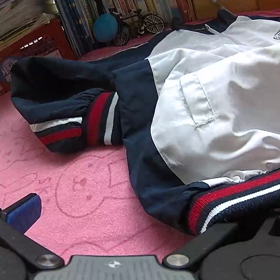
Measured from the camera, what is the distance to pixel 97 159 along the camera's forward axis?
0.762 feet

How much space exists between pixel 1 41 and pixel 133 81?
1.346ft

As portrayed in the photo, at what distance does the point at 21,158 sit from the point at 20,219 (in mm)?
205

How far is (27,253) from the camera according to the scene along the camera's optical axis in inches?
2.42

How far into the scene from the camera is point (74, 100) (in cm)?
25.9

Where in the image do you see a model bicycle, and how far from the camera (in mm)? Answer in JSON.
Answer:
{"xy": [138, 25], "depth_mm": 570}

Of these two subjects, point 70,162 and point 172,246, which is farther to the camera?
point 70,162

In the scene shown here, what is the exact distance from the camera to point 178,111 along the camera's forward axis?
0.173m

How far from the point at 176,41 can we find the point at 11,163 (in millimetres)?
390

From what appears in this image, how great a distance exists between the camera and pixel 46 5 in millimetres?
491

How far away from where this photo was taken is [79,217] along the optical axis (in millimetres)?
180

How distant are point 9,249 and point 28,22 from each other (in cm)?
53.5

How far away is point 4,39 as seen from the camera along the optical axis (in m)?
0.427

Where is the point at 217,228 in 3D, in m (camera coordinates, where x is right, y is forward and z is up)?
(0.034, 0.084, -0.037)

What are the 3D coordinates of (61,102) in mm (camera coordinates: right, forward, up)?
(-95, 256, 46)

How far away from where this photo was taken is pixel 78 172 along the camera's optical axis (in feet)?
0.733

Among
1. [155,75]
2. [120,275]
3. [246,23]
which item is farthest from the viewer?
[246,23]
